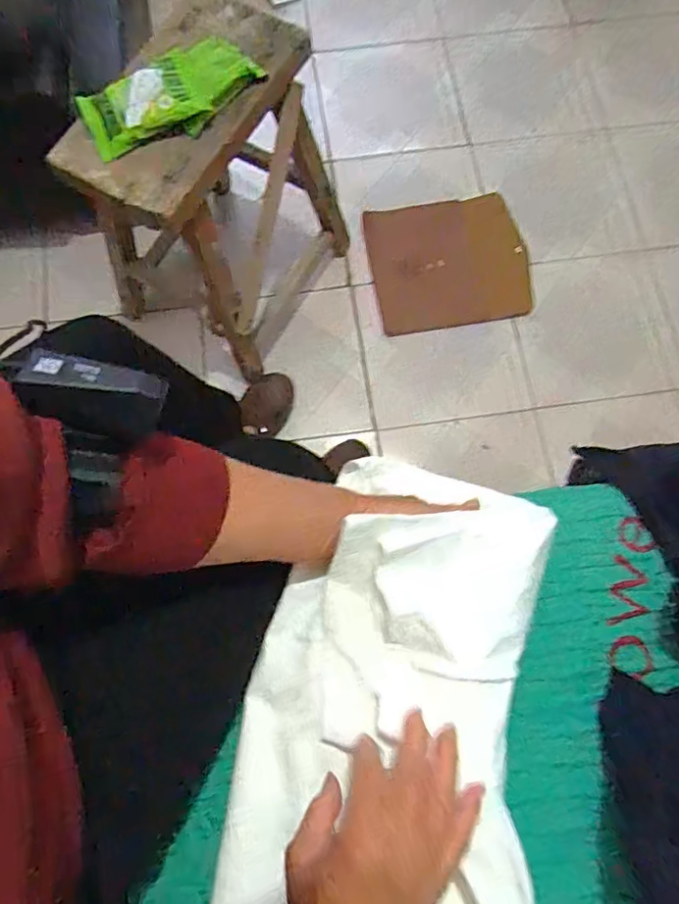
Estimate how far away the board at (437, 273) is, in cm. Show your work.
Edge pixels: (371, 276), (528, 251)
True size ≈ 32.6 cm
Size in pixels = √((528 - 371)² + (276 - 251)²) = 159 px
Focal length ≈ 550 px
Distance from the camera = focal length · true size / size in pixels = 550 · 32.6 / 159 = 112.8 cm
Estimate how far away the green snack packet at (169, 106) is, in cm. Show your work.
Edge pixels: (93, 145), (258, 64)
True size ≈ 22.9 cm
Size in pixels = √((258 - 93)² + (145 - 64)²) = 184 px
Distance from the camera = focal length · true size / size in pixels = 550 · 22.9 / 184 = 68.5 cm
